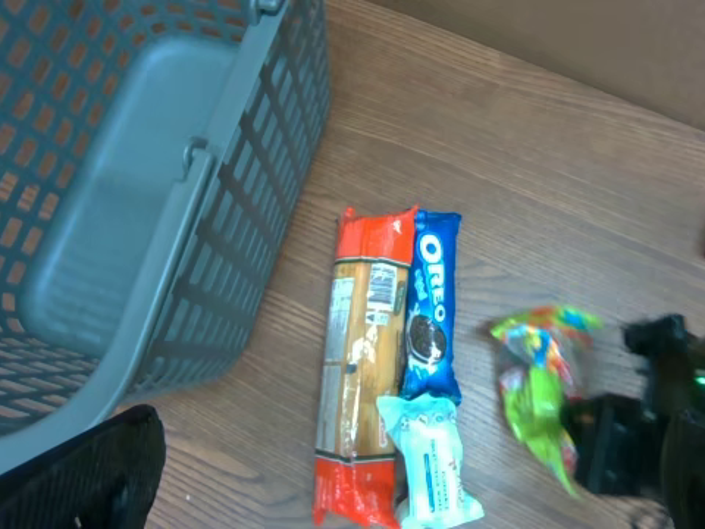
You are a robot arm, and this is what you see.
For the blue Oreo pack near (429, 301) versus the orange cracker pack near (354, 487) in the camera frame, the vertical direction is up.
The correct sideways move for the gripper to line up with the blue Oreo pack near (429, 301) is to the right.
Relative to the gripper, the orange cracker pack near (354, 487) is on the left.
